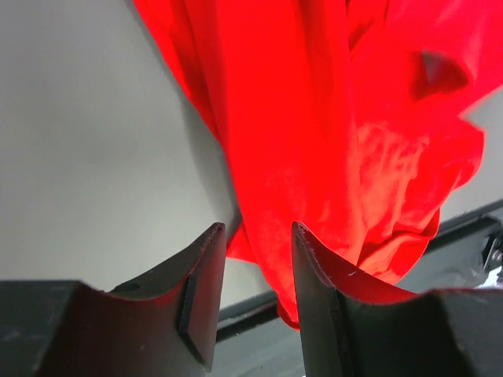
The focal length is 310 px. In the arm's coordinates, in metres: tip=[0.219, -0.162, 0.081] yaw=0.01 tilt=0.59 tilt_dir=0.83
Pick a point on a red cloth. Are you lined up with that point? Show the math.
Red cloth: at (343, 137)
Going straight down, the gripper lands at: (215, 176)
Offset right in the picture ~ 0.072 m
Offset up in the picture ~ 0.028 m
Picture right, in the arm's axes = (cos(yaw), sin(yaw)) = (cos(0.01), sin(0.01)) = (1.000, 0.010)
Picture up, in the arm's axes = (-sin(yaw), cos(yaw)) = (-0.010, 1.000)
Move = offset right * picture right + offset up * picture up = 0.072 * (1.000, 0.010) + 0.028 * (-0.010, 1.000) = (0.072, 0.029) m
Target = tip + move = (0.219, -0.162) + (0.072, 0.029) = (0.291, -0.133) m
Length of the move = sqrt(0.072**2 + 0.029**2) = 0.078 m
Lined up (within 0.02 m)? 0.078 >= 0.02, so no
